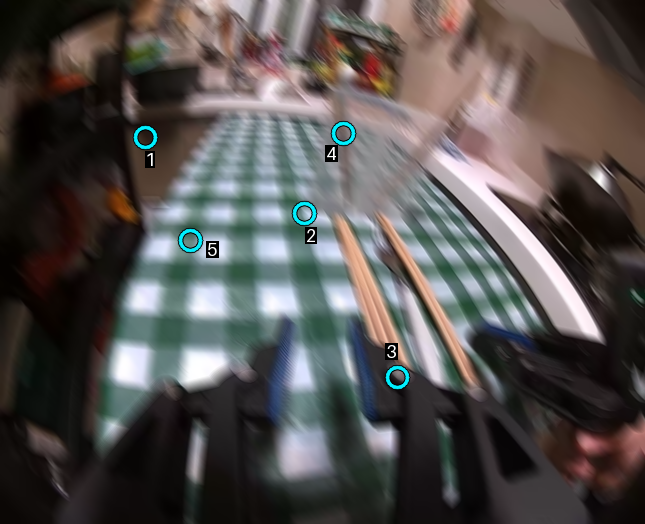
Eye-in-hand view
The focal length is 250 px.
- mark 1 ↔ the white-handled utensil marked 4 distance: 68 cm
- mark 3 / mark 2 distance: 24 cm
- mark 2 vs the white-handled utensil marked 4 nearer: the white-handled utensil marked 4
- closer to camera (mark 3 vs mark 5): mark 3
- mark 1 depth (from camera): 54 cm
